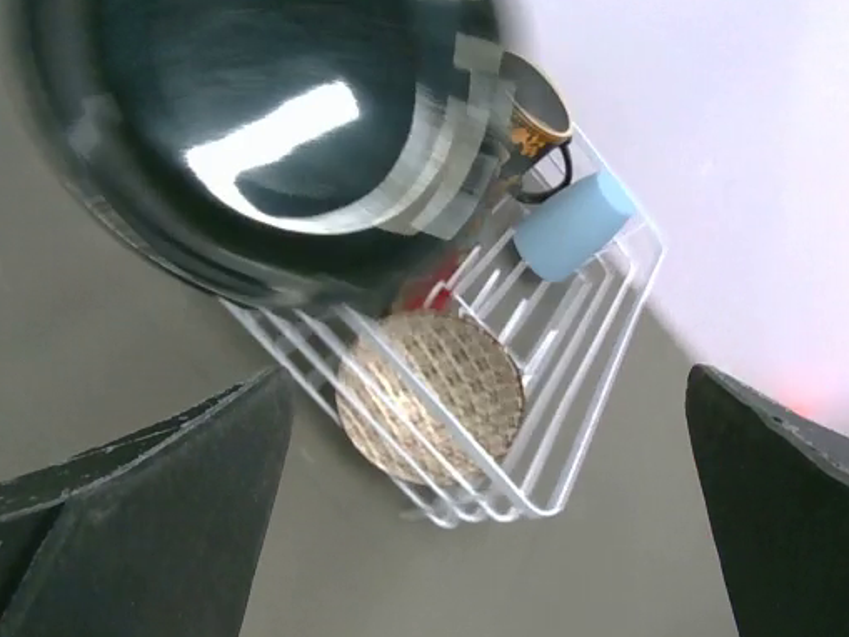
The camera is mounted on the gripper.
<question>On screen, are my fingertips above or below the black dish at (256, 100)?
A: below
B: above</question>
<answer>A: below</answer>
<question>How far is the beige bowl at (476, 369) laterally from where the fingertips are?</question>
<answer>left: 1.4 cm</answer>
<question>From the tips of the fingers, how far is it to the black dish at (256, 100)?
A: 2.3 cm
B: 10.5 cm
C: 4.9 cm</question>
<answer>B: 10.5 cm</answer>
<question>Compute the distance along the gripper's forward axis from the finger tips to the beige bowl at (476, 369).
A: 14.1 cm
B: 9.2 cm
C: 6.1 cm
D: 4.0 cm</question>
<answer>A: 14.1 cm</answer>
